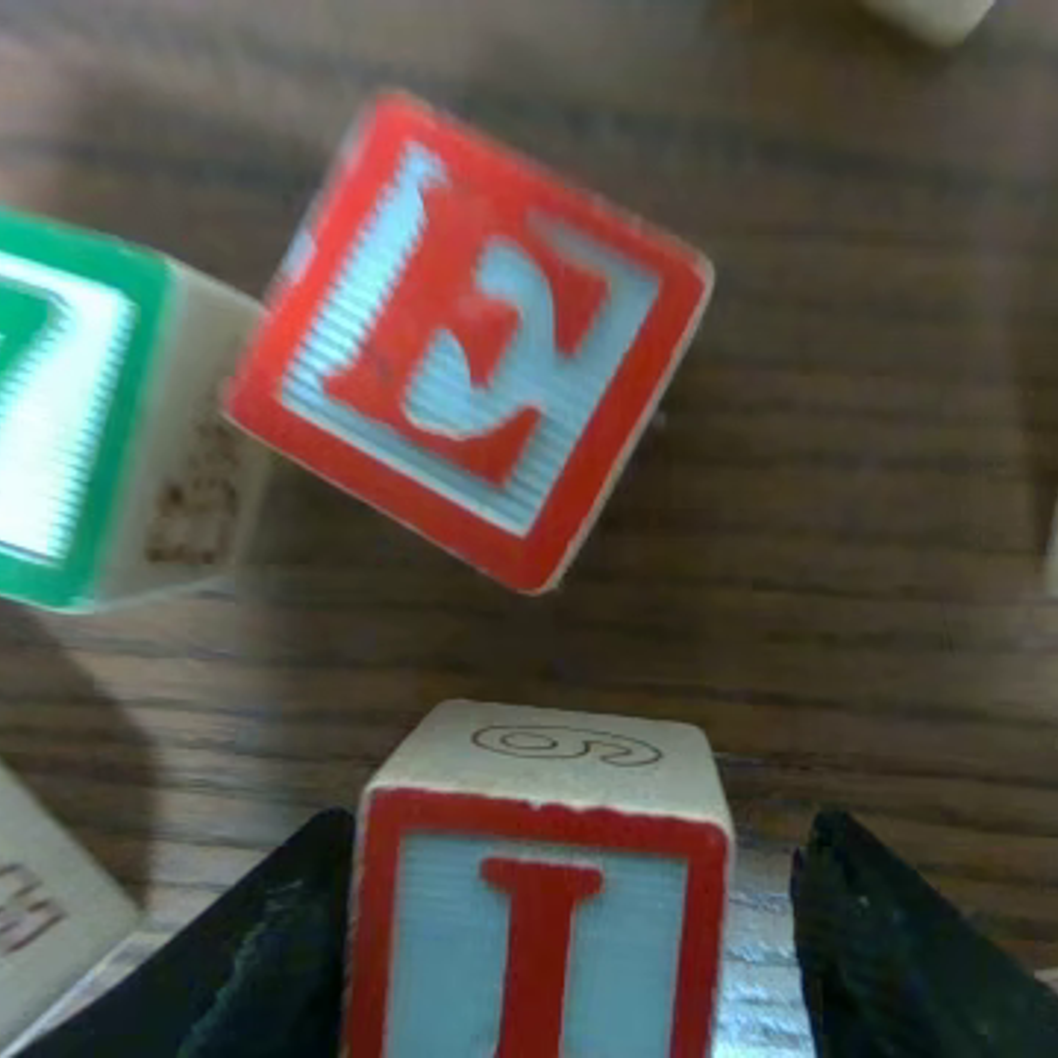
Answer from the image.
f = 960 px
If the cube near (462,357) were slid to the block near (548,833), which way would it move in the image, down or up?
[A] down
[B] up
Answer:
A
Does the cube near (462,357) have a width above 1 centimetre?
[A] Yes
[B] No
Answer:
A
